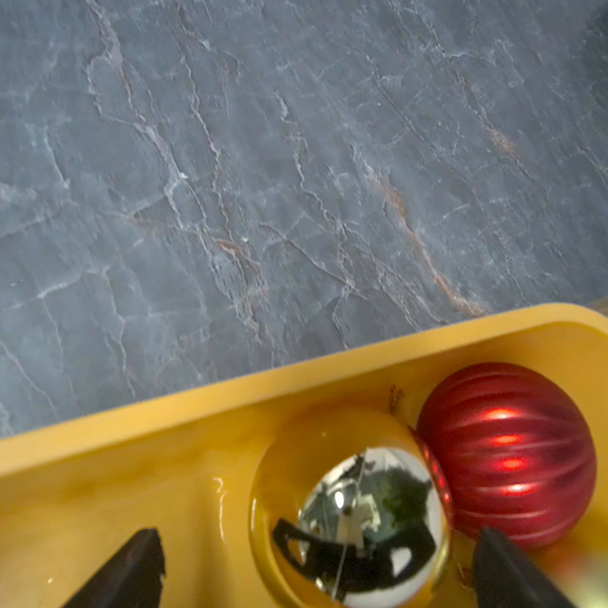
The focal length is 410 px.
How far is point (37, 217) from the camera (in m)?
0.141
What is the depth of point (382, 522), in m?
0.103
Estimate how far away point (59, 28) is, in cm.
16.5
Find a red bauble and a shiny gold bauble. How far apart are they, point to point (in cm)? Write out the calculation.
Red bauble: pixel (502, 425), depth: about 12.7 cm
Shiny gold bauble: pixel (350, 524), depth: about 10.1 cm
Gap in the image plane: about 5.2 cm
Depth gap = 12.7 - 10.1 = 2.6 cm
Straight-line distance = sqrt(gap in the image plane^2 + depth gap^2) = sqrt(5.2^2 + 2.6^2) = 5.8 cm
